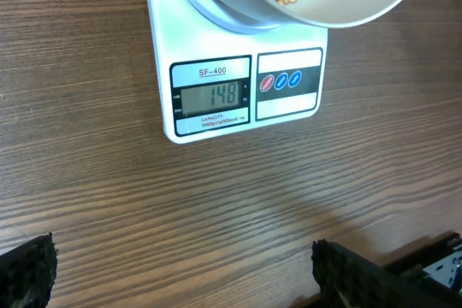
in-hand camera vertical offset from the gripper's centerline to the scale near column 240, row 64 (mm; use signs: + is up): +40
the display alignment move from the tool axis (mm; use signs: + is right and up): (+10, +17)
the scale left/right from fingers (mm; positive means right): +38
